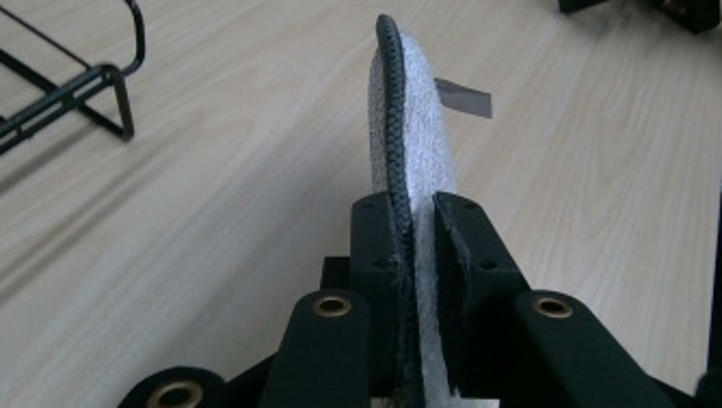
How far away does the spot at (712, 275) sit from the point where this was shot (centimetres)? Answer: The spot at (712, 275) sits 24.2 centimetres from the camera.
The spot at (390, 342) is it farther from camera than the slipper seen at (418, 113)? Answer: no
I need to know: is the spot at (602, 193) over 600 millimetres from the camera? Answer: no
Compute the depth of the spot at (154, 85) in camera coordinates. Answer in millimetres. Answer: Measured from the camera, the spot at (154, 85) is 223 millimetres away.
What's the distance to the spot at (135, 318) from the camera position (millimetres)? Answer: The spot at (135, 318) is at a depth of 166 millimetres.
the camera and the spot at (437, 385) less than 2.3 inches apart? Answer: no
